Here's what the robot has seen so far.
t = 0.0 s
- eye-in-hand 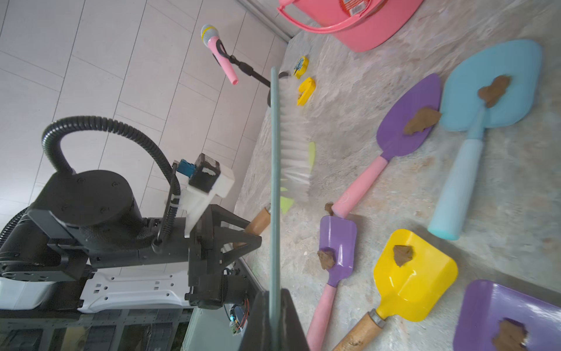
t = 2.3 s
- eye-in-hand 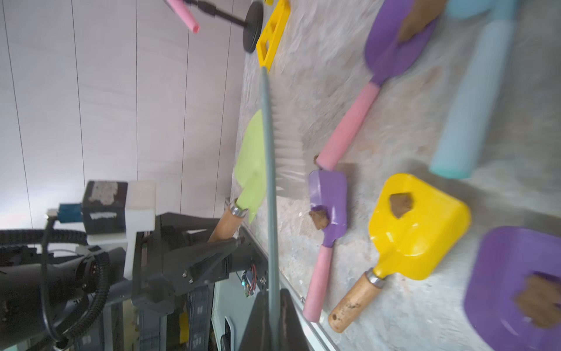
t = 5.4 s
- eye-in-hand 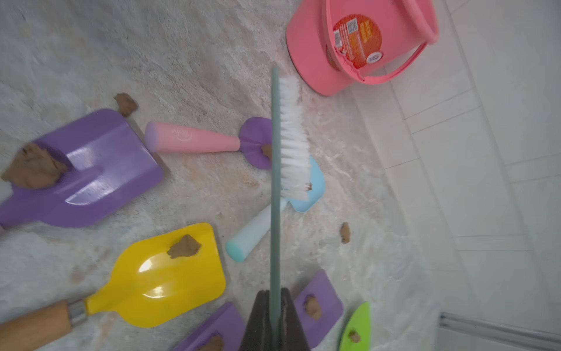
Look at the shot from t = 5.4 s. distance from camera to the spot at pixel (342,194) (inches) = 15.5
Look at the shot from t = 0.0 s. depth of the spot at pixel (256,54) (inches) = 28.6
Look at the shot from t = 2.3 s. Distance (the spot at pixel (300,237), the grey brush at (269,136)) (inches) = 11.6
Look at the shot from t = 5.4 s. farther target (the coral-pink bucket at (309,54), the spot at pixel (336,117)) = spot at pixel (336,117)
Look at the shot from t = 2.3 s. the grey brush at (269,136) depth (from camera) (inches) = 3.5
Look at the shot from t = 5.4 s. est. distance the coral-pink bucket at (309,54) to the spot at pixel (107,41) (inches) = 11.4
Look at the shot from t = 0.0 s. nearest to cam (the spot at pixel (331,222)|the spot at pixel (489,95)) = spot at pixel (489,95)
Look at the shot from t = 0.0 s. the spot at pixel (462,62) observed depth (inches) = 9.3
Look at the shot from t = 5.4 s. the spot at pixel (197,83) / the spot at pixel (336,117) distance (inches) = 12.1
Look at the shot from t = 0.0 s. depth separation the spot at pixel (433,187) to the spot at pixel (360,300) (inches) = 1.6
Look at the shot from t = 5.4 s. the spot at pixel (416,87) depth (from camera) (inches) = 17.1
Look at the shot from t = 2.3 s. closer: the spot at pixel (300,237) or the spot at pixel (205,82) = spot at pixel (300,237)
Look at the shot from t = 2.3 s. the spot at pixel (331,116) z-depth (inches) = 11.7
